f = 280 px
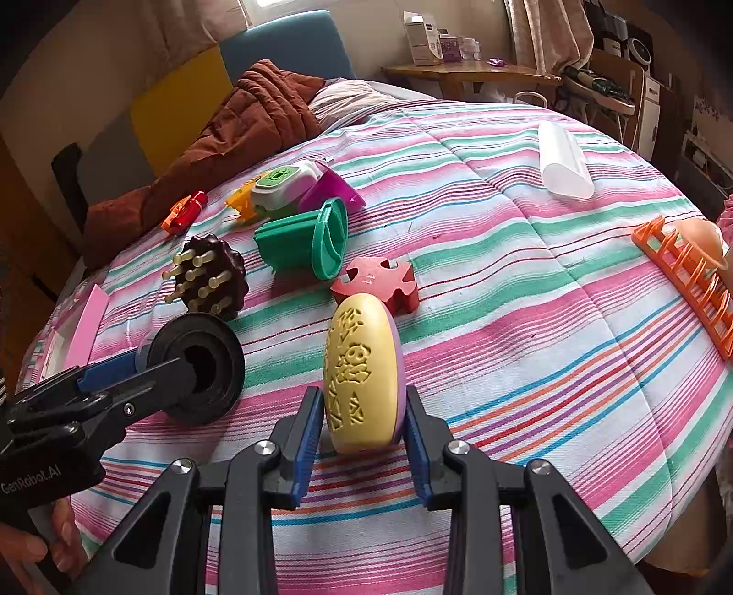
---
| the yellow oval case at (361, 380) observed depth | 4.0 inches |
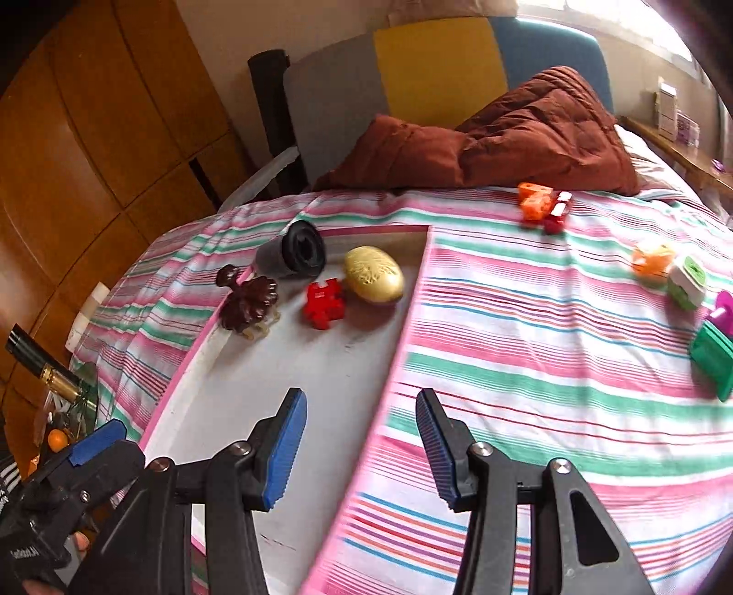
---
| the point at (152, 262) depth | 23.3 inches |
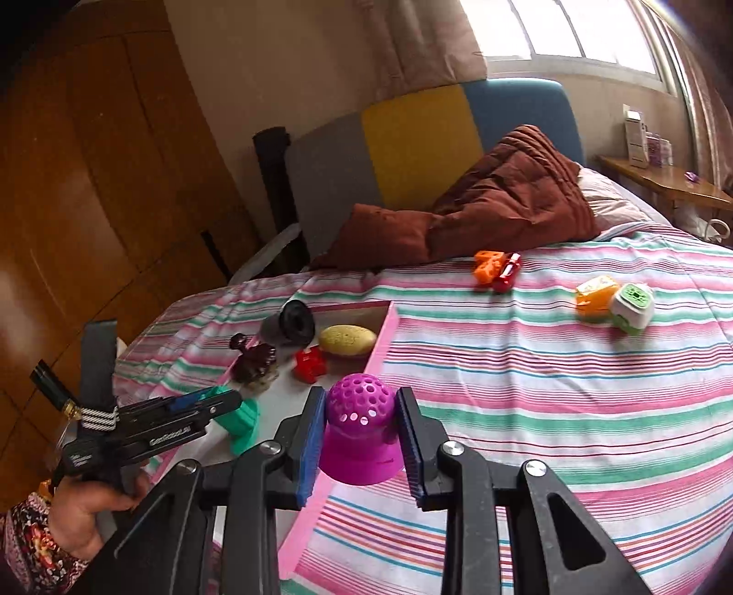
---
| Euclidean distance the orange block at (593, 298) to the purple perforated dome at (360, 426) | 11.7 inches |
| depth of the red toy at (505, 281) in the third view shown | 12.3 inches |
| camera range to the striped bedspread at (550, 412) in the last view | 7.2 inches |
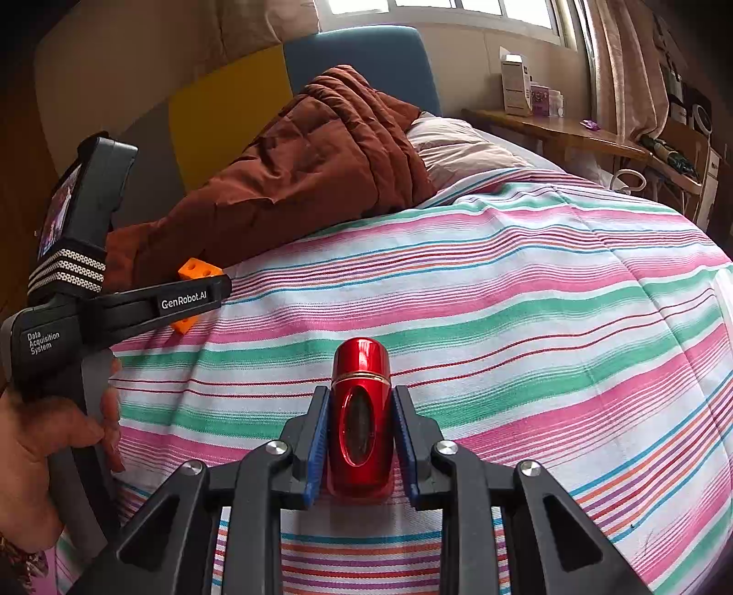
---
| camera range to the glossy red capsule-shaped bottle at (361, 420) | 4.1 inches |
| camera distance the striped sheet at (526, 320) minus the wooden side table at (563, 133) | -10.8 inches |
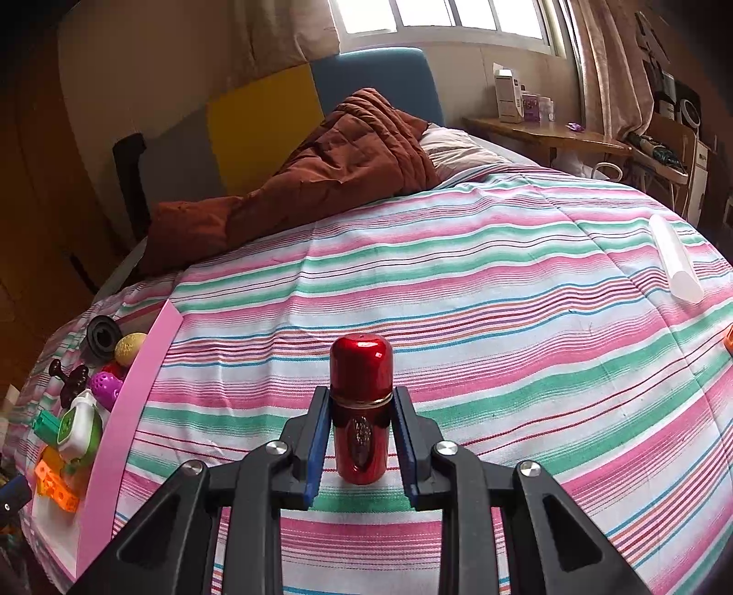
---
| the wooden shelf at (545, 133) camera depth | 21.9 inches |
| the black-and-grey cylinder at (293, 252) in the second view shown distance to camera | 10.0 inches |
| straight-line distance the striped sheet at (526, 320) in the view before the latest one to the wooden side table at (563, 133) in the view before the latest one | 25.0 inches |
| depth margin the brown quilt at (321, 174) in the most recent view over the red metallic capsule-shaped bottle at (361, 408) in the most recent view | 10.0 inches |
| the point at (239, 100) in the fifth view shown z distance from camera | 25.6 inches |
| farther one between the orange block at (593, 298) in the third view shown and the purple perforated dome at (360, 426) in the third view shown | the orange block |
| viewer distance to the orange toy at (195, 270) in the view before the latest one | 8.0 inches |
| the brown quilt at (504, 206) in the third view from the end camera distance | 14.9 inches |
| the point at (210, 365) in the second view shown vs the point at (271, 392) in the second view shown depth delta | 1.6 inches |
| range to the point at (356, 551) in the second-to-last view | 3.2 inches |
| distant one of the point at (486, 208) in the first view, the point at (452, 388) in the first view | the point at (486, 208) in the first view |
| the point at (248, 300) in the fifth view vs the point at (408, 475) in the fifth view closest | the point at (408, 475) in the fifth view |
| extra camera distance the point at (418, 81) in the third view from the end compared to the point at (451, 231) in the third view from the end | 13.6 inches |
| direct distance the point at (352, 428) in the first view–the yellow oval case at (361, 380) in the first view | 0.7 inches |
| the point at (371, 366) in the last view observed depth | 4.2 inches |
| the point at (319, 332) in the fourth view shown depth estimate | 6.3 inches |
